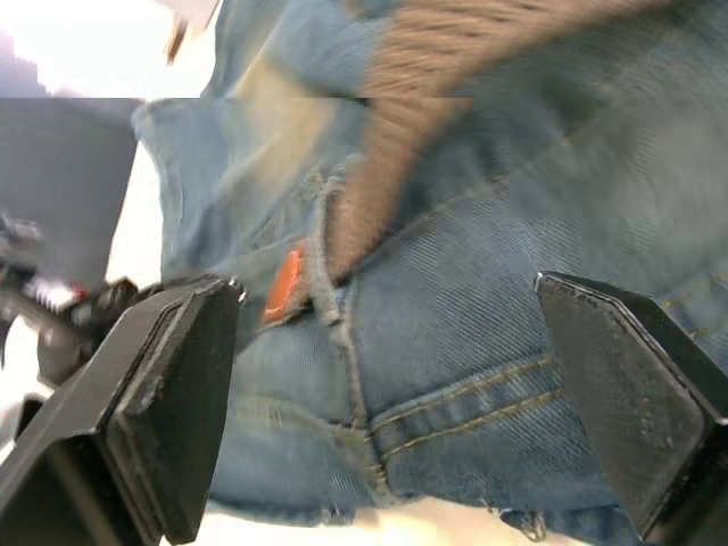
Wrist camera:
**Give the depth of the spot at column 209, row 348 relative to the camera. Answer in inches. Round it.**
3 in.

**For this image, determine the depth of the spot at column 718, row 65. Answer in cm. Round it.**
9 cm.

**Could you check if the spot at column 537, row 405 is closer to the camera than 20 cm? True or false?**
True.

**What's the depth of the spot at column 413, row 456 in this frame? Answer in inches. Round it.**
5 in.

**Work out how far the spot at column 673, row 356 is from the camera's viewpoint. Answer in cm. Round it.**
6 cm.

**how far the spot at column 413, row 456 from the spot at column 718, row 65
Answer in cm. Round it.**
12 cm.

